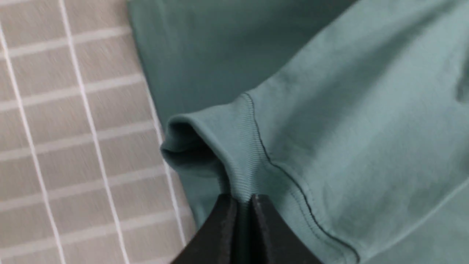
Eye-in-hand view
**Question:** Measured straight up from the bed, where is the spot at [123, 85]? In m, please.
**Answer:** 0.000 metres

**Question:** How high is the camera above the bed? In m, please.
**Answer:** 0.257 metres

